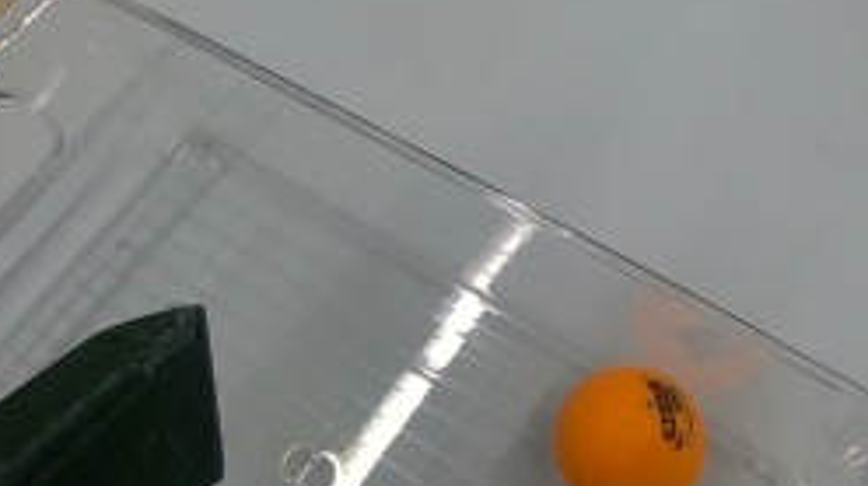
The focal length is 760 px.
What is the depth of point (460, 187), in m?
0.189
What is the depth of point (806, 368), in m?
0.158
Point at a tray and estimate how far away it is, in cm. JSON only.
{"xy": [117, 180], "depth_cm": 29.1}
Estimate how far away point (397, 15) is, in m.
0.309
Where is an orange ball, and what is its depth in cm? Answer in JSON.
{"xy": [631, 428], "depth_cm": 18.9}
